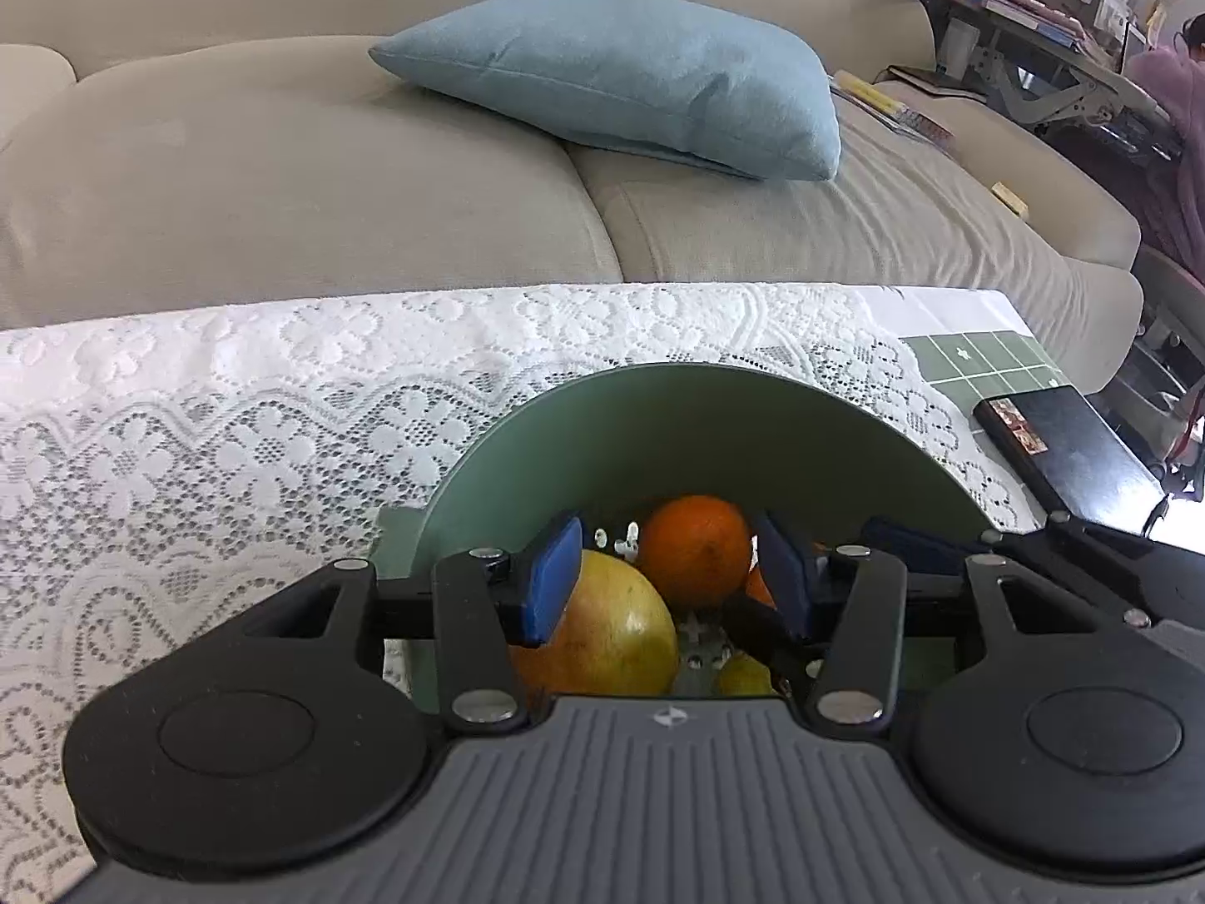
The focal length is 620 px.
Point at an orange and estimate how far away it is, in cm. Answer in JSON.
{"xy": [696, 552], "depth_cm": 22.3}
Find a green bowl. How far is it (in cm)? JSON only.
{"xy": [612, 444], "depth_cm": 22.4}
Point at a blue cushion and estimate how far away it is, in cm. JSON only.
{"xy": [607, 67], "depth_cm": 50.2}
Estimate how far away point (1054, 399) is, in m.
0.43
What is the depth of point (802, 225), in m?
0.56
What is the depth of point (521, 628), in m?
0.10
